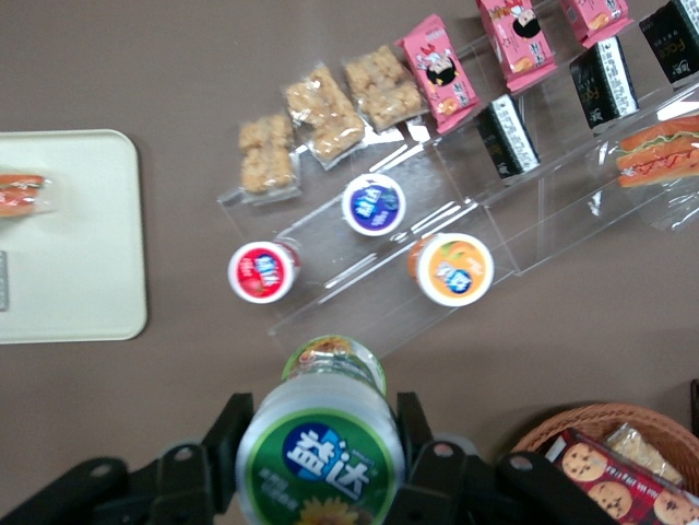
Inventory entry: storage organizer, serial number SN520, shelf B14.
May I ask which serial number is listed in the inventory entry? SN520
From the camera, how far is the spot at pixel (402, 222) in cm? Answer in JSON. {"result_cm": 53.6}
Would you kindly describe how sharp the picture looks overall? Slightly soft and grainy
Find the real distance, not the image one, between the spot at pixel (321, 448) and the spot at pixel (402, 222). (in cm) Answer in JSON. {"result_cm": 42.9}
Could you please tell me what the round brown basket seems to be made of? Woven wicker or rattan
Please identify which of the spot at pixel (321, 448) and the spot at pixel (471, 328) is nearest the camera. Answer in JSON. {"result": "spot at pixel (321, 448)"}
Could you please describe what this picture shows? A black gripper is at a green-labelled container above a brownish surface, with a clear divided organizer, packaged snacks, small round-lidded cups, a pale tray and a basket nearby.
